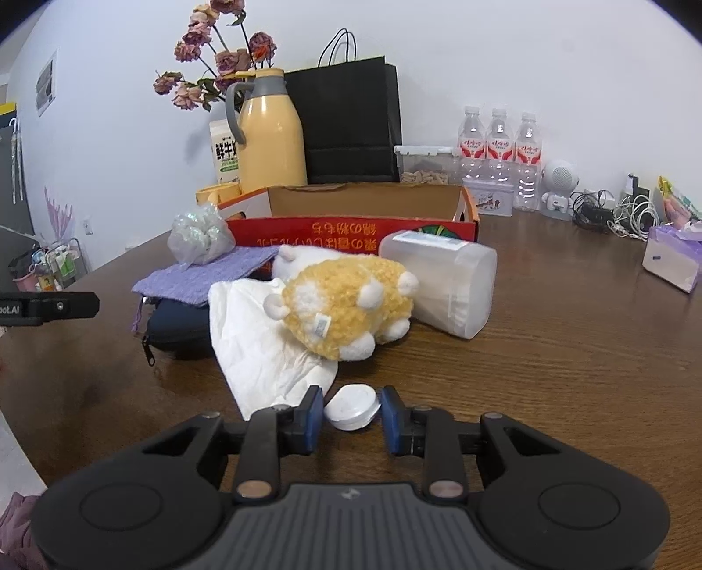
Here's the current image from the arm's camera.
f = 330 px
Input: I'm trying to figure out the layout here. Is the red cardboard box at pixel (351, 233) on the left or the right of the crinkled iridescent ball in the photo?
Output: right
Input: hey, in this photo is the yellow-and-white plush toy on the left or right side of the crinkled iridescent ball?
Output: right
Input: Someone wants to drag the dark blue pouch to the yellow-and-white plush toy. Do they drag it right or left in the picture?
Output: right
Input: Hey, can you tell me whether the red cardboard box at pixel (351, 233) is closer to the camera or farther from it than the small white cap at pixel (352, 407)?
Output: farther
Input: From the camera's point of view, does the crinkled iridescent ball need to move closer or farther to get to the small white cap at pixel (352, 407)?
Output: closer
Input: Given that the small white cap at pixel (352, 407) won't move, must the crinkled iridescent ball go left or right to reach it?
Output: right
